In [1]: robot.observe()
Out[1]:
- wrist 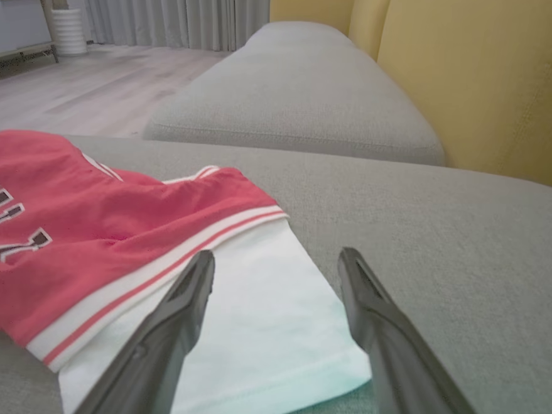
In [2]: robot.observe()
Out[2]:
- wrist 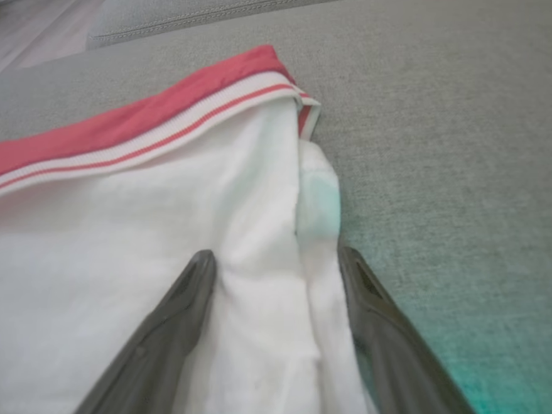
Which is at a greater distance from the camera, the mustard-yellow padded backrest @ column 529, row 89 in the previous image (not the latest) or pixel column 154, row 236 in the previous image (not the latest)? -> Between the mustard-yellow padded backrest @ column 529, row 89 in the previous image (not the latest) and pixel column 154, row 236 in the previous image (not the latest), the greater distance from the camera belongs to the mustard-yellow padded backrest @ column 529, row 89 in the previous image (not the latest).
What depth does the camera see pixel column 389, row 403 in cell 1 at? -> Looking through the camera, pixel column 389, row 403 in cell 1 is about 6.3 cm away.
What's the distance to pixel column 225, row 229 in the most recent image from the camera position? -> The picture puts pixel column 225, row 229 in the most recent image at a depth of 10.5 cm.
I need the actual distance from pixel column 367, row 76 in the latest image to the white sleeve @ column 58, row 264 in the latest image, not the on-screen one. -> The actual distance between pixel column 367, row 76 in the latest image and the white sleeve @ column 58, row 264 in the latest image is close to 15.5 cm.
